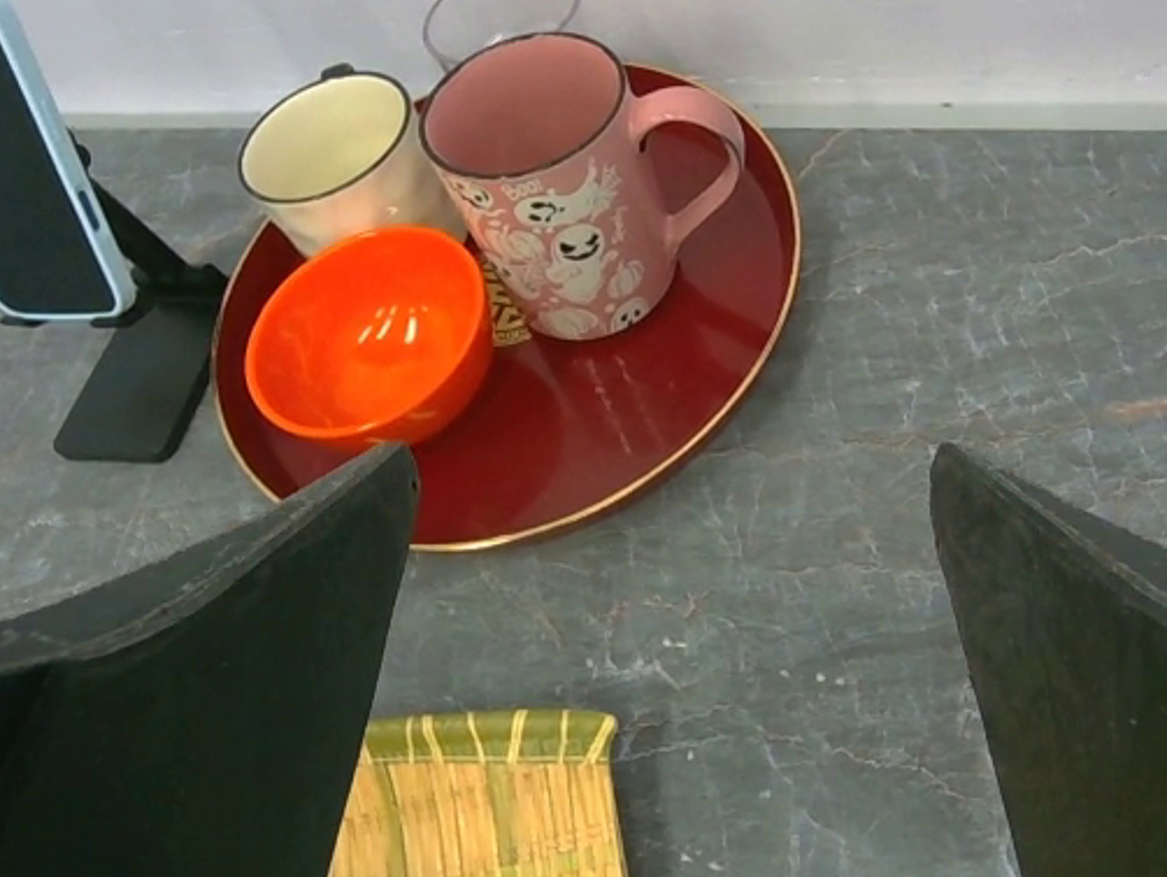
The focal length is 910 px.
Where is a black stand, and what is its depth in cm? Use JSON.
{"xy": [133, 410], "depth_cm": 47.0}
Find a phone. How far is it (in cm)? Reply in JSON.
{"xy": [24, 210], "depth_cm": 40.3}
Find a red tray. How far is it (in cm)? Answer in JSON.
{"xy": [573, 426], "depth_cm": 41.3}
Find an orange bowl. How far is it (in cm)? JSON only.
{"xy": [370, 345], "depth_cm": 42.6}
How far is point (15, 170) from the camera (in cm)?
39.3
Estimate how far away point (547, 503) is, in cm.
39.1
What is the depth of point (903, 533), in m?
0.362
